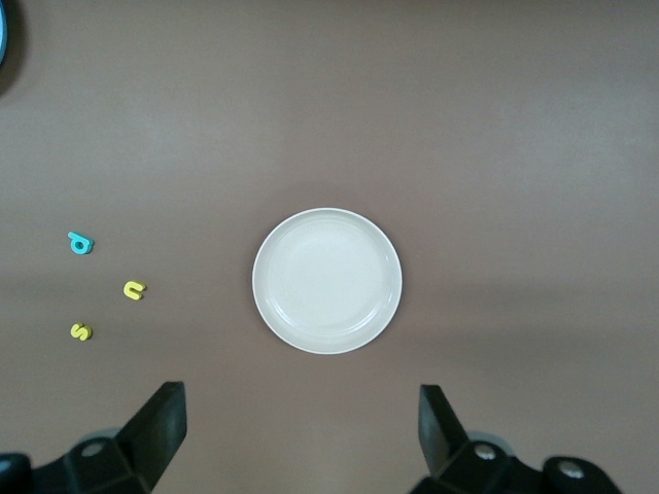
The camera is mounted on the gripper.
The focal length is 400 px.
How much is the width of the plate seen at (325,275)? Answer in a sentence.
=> From the image, the width of the plate seen at (325,275) is estimated at 19.8 centimetres.
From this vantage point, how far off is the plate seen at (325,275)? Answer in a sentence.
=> From where the picture was taken, the plate seen at (325,275) is about 54.5 centimetres away.
